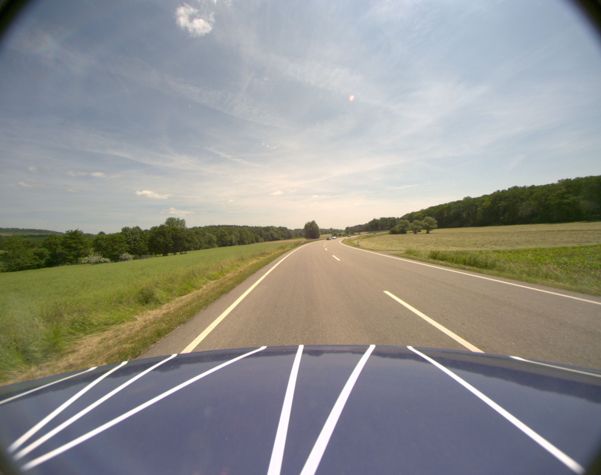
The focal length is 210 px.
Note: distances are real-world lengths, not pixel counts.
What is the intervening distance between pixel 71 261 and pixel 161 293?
99717mm

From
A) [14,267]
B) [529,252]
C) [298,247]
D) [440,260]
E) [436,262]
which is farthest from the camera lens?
[14,267]

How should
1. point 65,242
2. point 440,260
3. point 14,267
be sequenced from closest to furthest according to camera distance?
1. point 440,260
2. point 14,267
3. point 65,242

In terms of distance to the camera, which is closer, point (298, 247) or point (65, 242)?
point (298, 247)

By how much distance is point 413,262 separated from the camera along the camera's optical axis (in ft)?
41.7

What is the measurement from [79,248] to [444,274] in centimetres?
10831

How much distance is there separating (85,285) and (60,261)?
315 feet

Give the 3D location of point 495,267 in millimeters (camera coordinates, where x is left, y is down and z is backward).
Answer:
(-8874, 1267, -9669)

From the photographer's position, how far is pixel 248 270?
38.2ft

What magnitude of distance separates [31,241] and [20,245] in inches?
238

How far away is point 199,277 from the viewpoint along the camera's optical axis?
384 inches

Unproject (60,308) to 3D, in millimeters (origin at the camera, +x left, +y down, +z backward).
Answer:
(6969, 1967, -6097)

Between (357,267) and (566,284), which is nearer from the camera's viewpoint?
(566,284)

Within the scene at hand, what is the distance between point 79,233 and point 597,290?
368ft

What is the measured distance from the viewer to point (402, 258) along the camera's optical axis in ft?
48.4

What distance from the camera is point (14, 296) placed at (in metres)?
10.2

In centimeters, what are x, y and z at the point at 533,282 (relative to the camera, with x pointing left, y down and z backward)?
(-760, 140, -692)

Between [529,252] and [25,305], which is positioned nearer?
[25,305]

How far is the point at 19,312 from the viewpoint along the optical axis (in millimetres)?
6816

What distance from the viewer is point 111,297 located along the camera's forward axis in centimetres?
776

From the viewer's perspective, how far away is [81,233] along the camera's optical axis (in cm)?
7588

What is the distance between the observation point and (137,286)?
368 inches

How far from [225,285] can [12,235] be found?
105 metres
